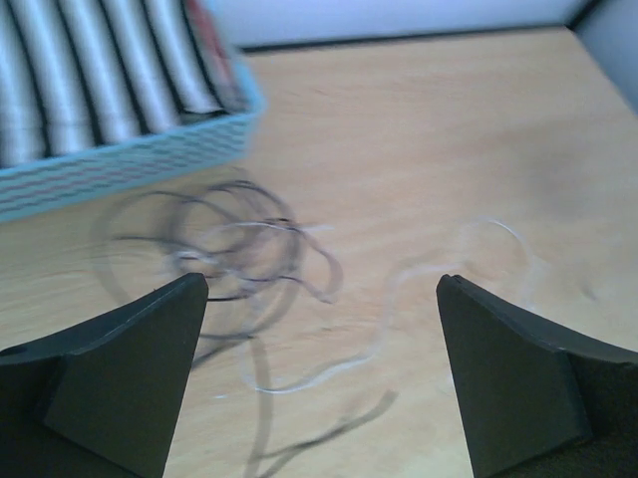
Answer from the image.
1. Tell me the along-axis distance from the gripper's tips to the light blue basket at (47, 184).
16.6 cm.
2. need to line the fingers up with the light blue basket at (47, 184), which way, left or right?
Left.
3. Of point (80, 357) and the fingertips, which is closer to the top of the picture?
The fingertips.
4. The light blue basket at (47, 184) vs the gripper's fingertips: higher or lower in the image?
Higher.
